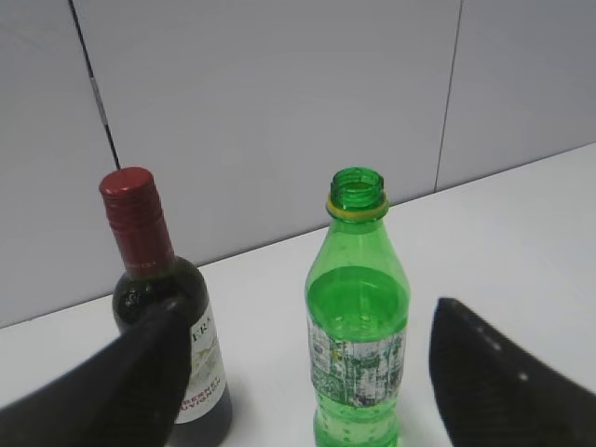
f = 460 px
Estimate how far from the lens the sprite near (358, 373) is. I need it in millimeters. about 269 millimeters
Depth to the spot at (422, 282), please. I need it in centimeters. about 50.8 centimeters
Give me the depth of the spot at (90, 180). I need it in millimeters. about 450 millimeters
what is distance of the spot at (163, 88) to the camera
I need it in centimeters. about 43.8 centimeters
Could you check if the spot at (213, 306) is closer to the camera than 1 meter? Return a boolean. true
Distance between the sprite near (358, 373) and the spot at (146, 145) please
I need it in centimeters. about 31.1 centimeters
